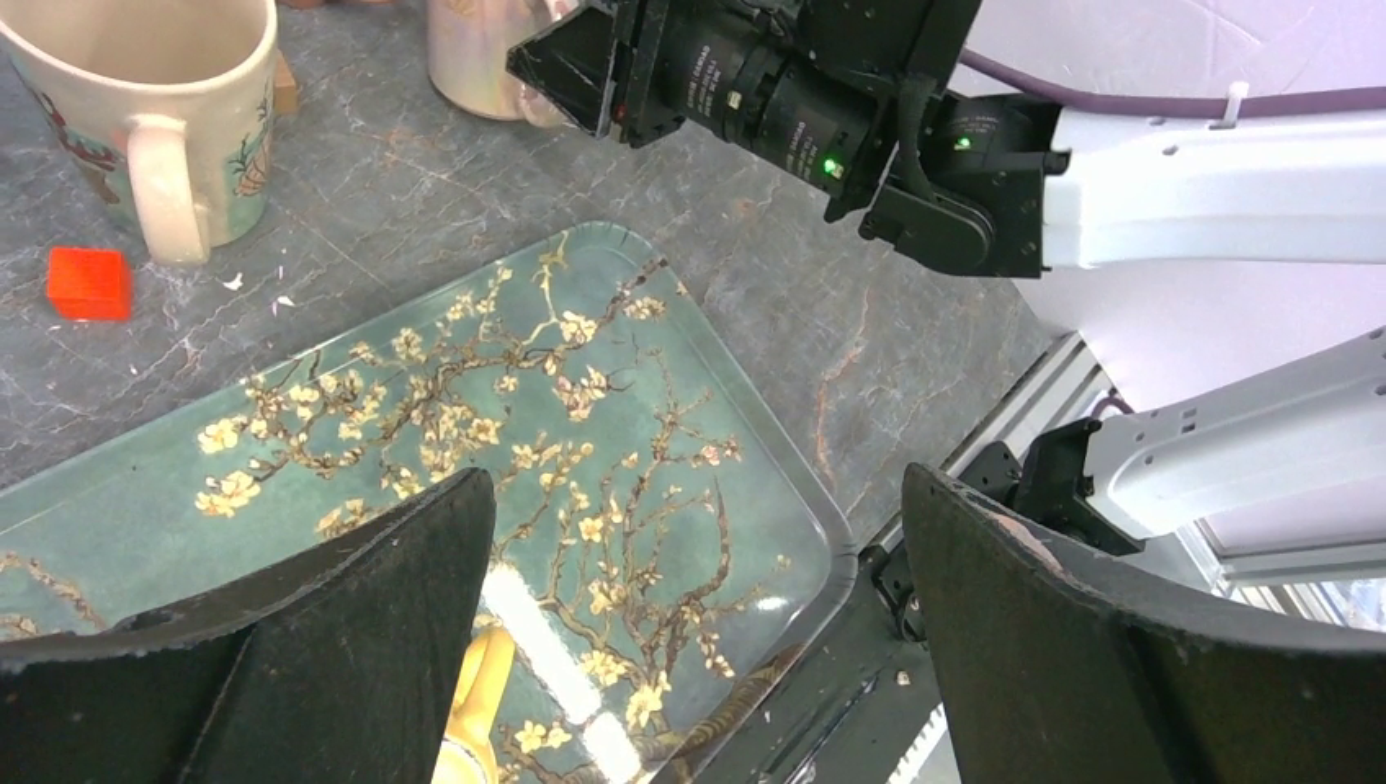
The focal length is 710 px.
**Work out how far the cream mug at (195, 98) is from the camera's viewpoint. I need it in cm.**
26.4 cm

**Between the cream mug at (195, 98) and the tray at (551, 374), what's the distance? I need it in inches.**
8.7 in

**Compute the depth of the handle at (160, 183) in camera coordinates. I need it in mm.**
257 mm

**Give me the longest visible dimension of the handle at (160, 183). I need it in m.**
0.055 m

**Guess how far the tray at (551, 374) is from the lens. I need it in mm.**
435 mm

